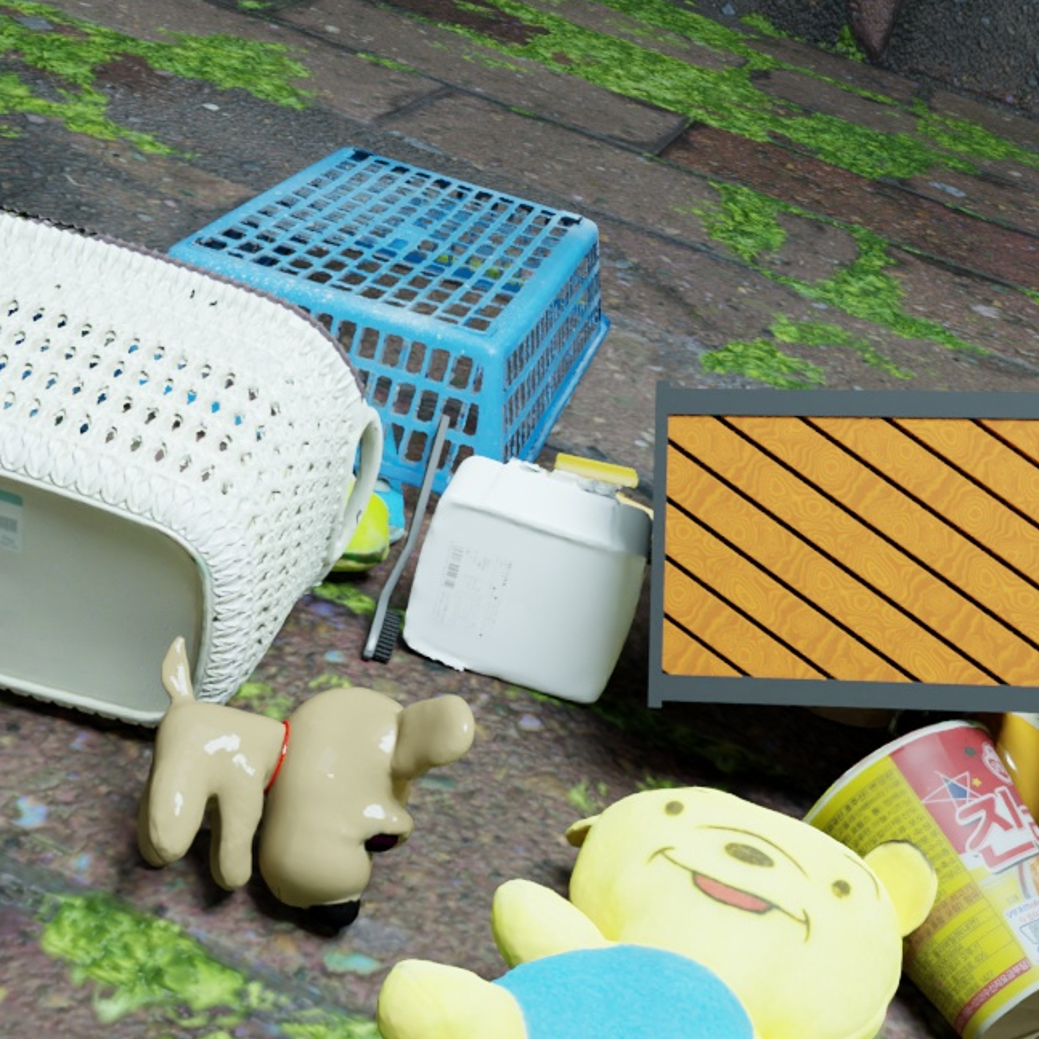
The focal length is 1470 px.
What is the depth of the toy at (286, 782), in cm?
56.7
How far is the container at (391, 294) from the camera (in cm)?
97.5
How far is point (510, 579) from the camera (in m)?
0.695
